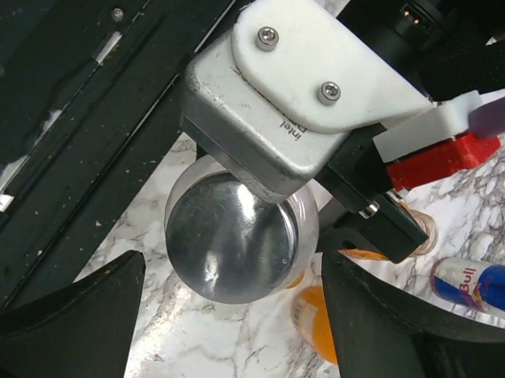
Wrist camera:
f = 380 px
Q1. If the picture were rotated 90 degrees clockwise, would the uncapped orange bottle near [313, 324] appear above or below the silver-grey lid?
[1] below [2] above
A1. [1] below

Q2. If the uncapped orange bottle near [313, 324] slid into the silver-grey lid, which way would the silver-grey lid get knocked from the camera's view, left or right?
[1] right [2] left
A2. [2] left

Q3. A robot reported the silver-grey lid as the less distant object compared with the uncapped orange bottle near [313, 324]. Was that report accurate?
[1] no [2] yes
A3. [2] yes

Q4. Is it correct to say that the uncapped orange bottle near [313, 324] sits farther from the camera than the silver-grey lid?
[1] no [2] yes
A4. [2] yes

